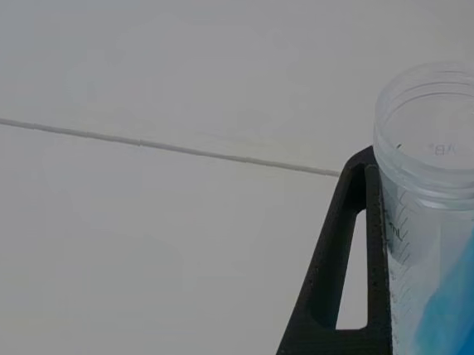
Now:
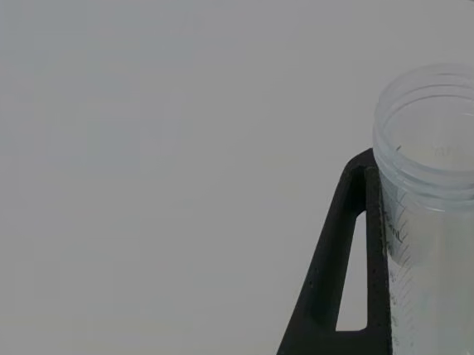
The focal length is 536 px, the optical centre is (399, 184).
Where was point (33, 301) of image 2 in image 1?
out of view
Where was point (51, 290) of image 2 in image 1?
out of view
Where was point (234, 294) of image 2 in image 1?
out of view
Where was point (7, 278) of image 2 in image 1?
out of view
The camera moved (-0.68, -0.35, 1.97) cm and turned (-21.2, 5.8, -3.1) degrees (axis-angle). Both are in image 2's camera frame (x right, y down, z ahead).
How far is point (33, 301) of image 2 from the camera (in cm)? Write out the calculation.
Match in image 1: out of view, so can't triangulate
Depth by eye ~ 29.7 cm
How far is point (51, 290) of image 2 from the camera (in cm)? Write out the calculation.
Match in image 1: out of view, so can't triangulate
Depth by eye ~ 30.0 cm
